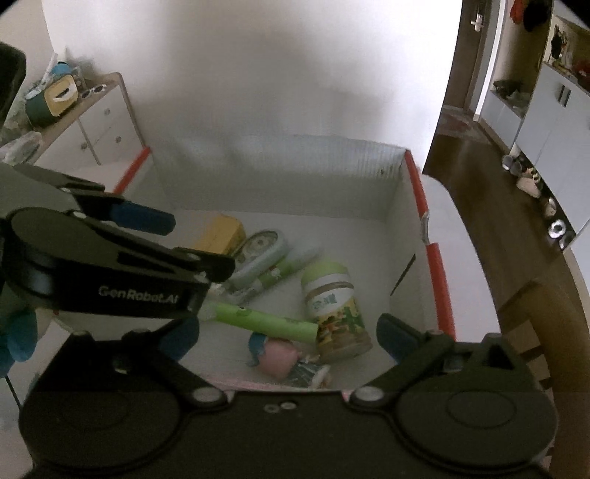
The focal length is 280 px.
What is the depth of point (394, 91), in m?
0.82
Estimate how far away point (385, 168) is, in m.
0.25
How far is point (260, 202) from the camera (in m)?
0.31
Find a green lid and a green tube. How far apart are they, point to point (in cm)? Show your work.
Green lid: pixel (320, 268), depth: about 22.6 cm
Green tube: pixel (275, 326), depth: about 19.8 cm
Difference in the image plane: about 5.5 cm
Depth difference = 22.6 - 19.8 = 2.8 cm
Distance = sqrt(difference in the image plane^2 + depth difference^2) = sqrt(5.5^2 + 2.8^2) = 6.2 cm
